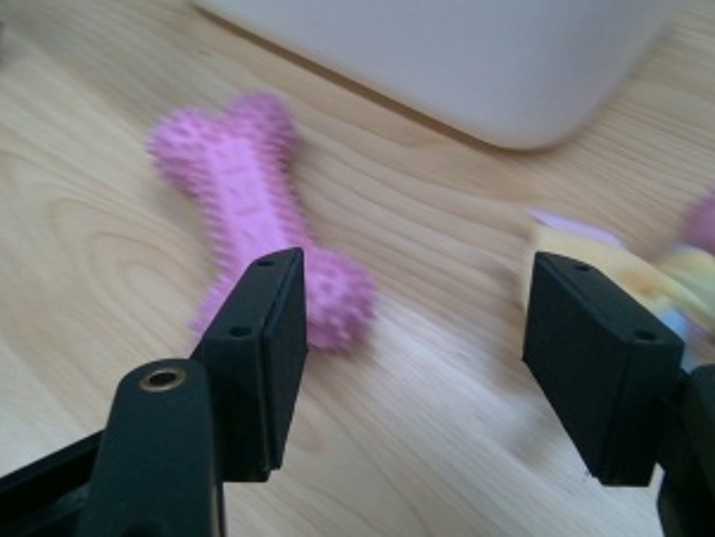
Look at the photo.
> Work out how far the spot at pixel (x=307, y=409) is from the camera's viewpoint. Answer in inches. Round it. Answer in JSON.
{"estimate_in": 6}
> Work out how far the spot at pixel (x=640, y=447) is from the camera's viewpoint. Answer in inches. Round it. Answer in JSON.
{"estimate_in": 3}
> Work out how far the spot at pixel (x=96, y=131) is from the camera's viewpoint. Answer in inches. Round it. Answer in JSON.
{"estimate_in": 10}
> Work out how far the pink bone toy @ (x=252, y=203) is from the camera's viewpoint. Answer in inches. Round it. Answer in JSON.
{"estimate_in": 7}
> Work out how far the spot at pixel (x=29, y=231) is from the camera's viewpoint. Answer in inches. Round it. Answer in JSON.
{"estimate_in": 8}
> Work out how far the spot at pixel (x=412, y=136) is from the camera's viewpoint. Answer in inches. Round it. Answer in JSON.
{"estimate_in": 9}
